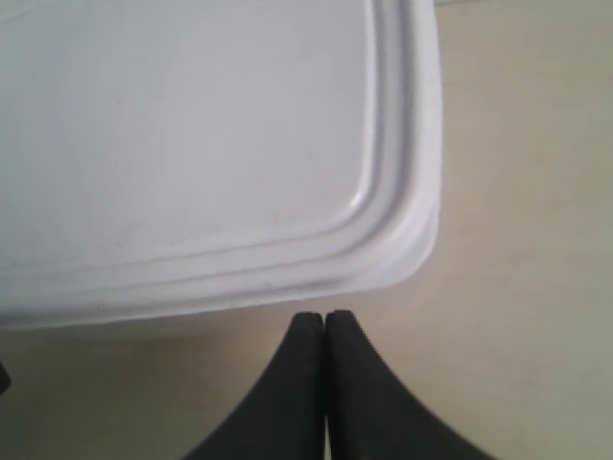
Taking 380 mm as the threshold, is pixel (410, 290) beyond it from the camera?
No

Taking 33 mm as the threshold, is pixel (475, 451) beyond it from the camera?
Yes

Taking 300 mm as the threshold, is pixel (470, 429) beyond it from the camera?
No

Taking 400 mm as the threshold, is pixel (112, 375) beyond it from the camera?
No

